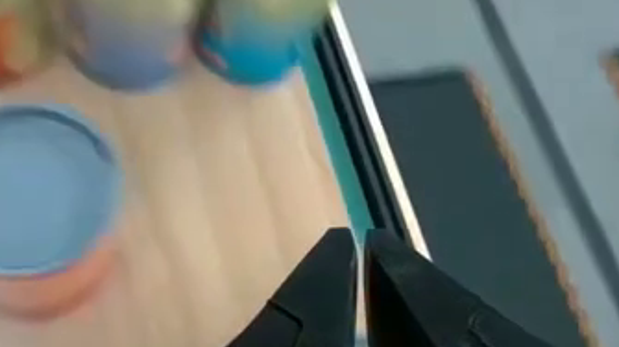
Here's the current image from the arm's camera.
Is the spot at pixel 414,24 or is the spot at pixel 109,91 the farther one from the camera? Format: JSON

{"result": "spot at pixel 414,24"}

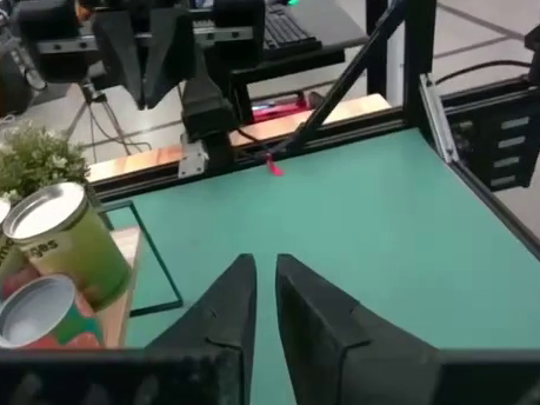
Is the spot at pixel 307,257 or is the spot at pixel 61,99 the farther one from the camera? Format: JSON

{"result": "spot at pixel 61,99"}

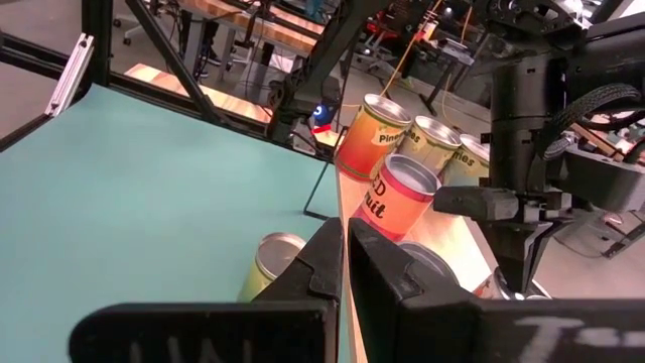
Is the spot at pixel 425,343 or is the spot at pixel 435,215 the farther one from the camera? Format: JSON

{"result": "spot at pixel 435,215"}

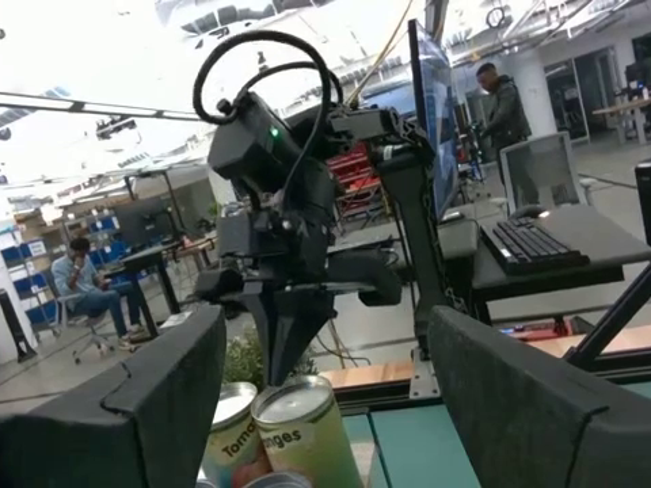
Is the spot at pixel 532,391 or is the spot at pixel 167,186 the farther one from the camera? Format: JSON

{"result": "spot at pixel 167,186"}

